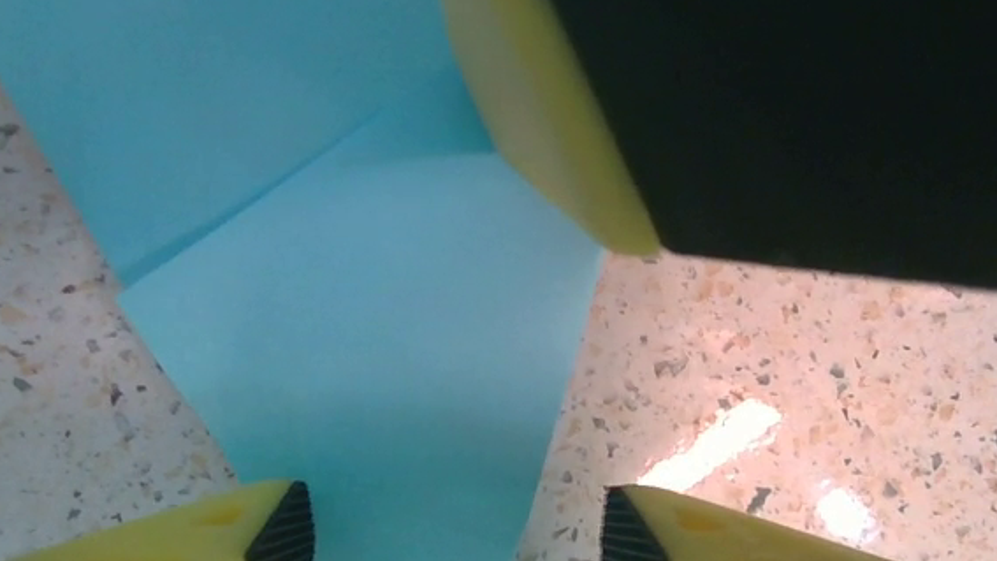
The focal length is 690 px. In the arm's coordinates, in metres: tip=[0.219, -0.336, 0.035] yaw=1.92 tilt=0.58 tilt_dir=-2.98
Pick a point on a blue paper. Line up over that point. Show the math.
Blue paper: at (368, 335)
Spot straight below the gripper: (442, 479)
Error right in the picture ~ -0.012 m
Error up in the picture ~ 0.025 m
Picture right, in the arm's axes = (cos(yaw), sin(yaw)) = (cos(1.92), sin(1.92)) = (-0.342, 0.940)
Picture up, in the arm's axes = (-sin(yaw), cos(yaw)) = (-0.940, -0.342)
Move = error right * picture right + error up * picture up = -0.012 * (-0.342, 0.940) + 0.025 * (-0.940, -0.342) = (-0.019, -0.020) m
Goal = tip + move = (0.219, -0.336) + (-0.019, -0.020) = (0.200, -0.356) m
Distance to move = sqrt((-0.019)**2 + (-0.020)**2) = 0.028 m
Lined up before the move (within 0.02 m)? 0.028 >= 0.02, so no
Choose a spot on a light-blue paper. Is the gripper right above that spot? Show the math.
Light-blue paper: at (204, 20)
Spot straight below the gripper: (442, 479)
Error right in the picture ~ -0.041 m
Error up in the picture ~ 0.079 m
Picture right, in the arm's axes = (cos(yaw), sin(yaw)) = (cos(1.92), sin(1.92)) = (-0.342, 0.940)
Picture up, in the arm's axes = (-sin(yaw), cos(yaw)) = (-0.940, -0.342)
Move = error right * picture right + error up * picture up = -0.041 * (-0.342, 0.940) + 0.079 * (-0.940, -0.342) = (-0.060, -0.066) m
Goal = tip + move = (0.219, -0.336) + (-0.060, -0.066) = (0.159, -0.402) m
Distance to move = sqrt((-0.060)**2 + (-0.066)**2) = 0.089 m
Lined up (within 0.02 m)? 0.089 >= 0.02, so no
